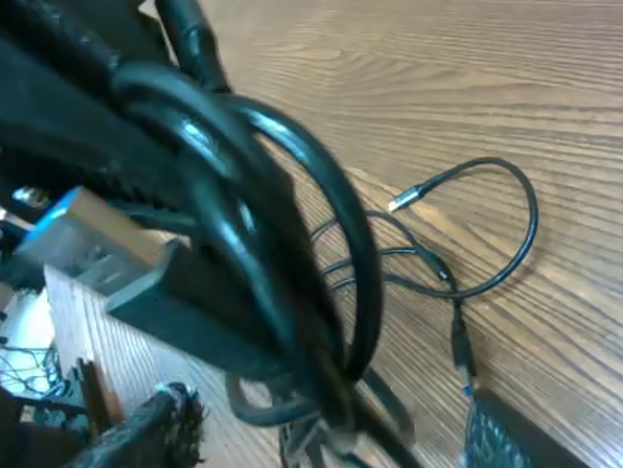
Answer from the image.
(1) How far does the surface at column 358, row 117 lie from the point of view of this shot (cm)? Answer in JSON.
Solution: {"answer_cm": 48.1}
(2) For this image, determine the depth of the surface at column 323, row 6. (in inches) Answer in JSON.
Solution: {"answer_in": 25.7}
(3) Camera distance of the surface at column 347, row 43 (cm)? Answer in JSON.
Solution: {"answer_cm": 56.4}
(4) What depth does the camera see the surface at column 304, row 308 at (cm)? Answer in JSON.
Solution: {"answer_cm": 9.3}
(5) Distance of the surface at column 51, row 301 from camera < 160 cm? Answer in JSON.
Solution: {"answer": true}
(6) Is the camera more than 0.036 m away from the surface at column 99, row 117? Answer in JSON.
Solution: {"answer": true}
